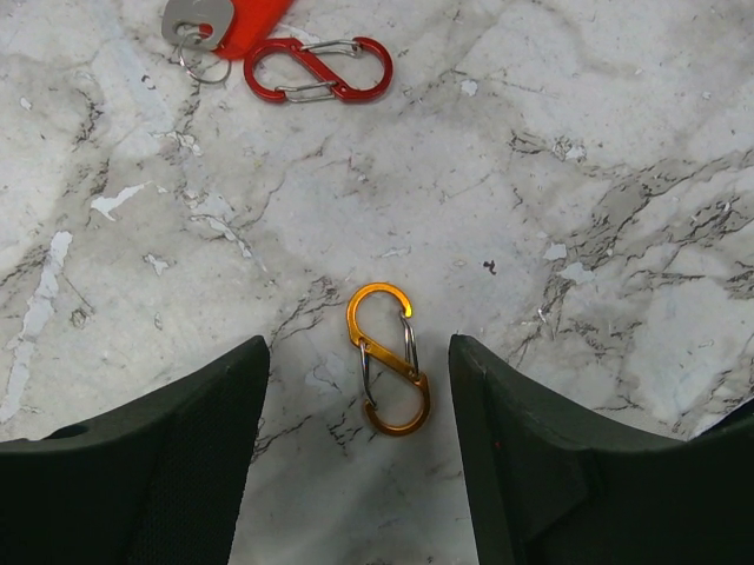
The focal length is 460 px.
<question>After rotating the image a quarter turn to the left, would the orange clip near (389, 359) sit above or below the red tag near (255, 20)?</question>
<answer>Above.</answer>
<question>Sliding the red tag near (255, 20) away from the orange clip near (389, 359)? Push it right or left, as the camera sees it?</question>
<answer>Left.</answer>
